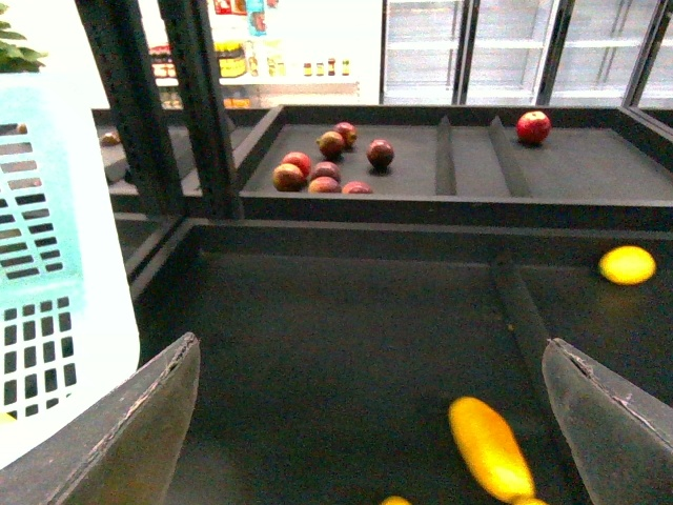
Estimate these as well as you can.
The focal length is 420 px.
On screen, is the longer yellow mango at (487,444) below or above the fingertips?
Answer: below
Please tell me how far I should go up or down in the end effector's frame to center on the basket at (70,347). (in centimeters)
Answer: down 19.0 centimeters
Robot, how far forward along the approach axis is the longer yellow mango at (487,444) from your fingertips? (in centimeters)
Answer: 21.6 centimeters
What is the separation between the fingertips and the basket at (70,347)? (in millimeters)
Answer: 378 millimeters
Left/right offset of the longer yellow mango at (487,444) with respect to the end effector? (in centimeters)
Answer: right 15.6 centimeters
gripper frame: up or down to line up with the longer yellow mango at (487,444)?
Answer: down
